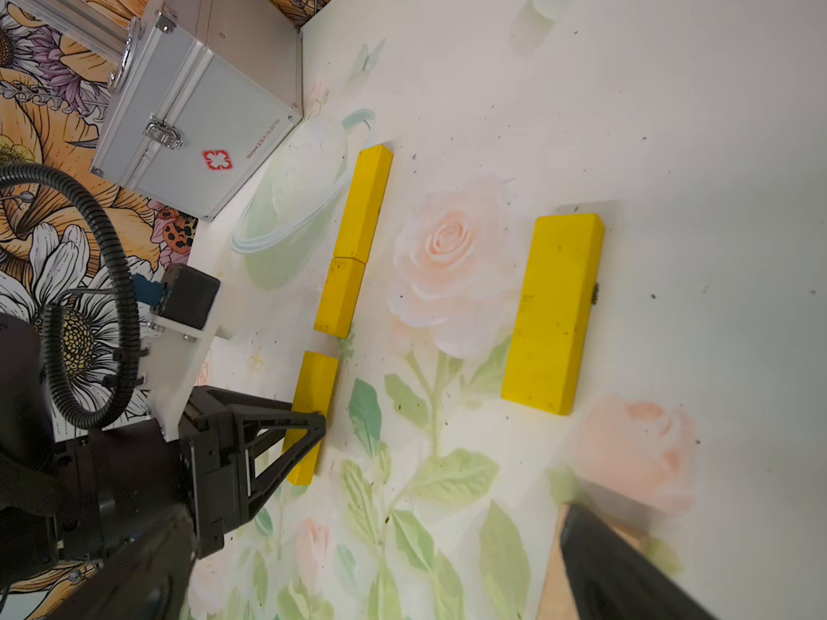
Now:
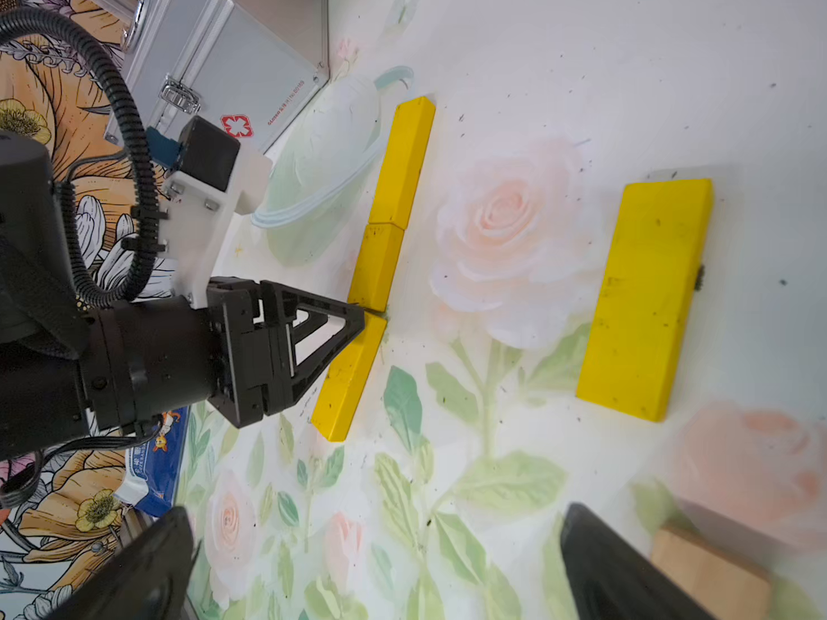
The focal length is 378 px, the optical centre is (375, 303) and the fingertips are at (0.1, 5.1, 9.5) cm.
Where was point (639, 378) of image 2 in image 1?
[547, 379]
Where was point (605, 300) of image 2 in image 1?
[522, 314]
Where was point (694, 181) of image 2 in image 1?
[585, 215]
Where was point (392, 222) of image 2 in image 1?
[354, 256]
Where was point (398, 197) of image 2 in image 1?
[358, 235]
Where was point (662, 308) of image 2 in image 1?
[564, 319]
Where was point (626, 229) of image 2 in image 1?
[536, 254]
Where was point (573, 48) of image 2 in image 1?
[502, 101]
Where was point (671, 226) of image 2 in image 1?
[569, 251]
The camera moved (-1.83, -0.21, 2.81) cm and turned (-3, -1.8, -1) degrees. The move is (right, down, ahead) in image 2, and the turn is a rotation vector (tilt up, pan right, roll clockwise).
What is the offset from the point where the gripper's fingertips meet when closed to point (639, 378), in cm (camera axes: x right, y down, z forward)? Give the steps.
Match in image 1: (547, 379)
Lens distortion: small
With the camera's turn undone = (547, 379) rotated by (3, 1.8, 1) degrees = (559, 363)
Parallax in x = 559 - 639 = -80 px
Pixels from centre = 559 - 375 = 184 px
Depth = (focal length * move right - pixels from centre * move ahead) / parallax = (378 * (-1.83) - 184 * 2.81) / (-80) = (-691.74 - 517.04) / (-80) = -1208.78 / (-80) = 15.1 cm
Right of the camera ≈ 10.6 cm
Down from the camera ≈ 2.8 cm
From the fingertips = (right, down, depth) - fingertips = (10.6, 2.8, 15.1) - (0.1, 5.1, 9.5) = (10.5, -2.3, 5.6) cm
Between the fingers? no
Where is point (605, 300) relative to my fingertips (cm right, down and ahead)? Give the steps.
Match in image 1: (522, 314)
Lens distortion: small
With the camera's turn undone = (522, 314) rotated by (3, 1.8, 1) degrees = (536, 297)
Parallax in x = 536 - 605 = -69 px
Pixels from centre = 536 - 375 = 161 px
Depth = (focal length * move right - pixels from centre * move ahead) / parallax = (378 * (-1.83) - 161 * 2.81) / (-69) = (-691.74 - 452.41) / (-69) = -1144.15 / (-69) = 16.6 cm
Right of the camera = (x - centre x) * depth / focal length = (605 - 375) * 16.6 / 378 = 10.1 cm
Down from the camera = (y - centre y) * depth / focal length = (300 - 303) * 16.6 / 378 = -0.1 cm
From the fingertips = (right, down, depth) - fingertips = (10.1, -0.1, 16.6) - (0.1, 5.1, 9.5) = (10.0, -5.2, 7.1) cm
Between the fingers? no
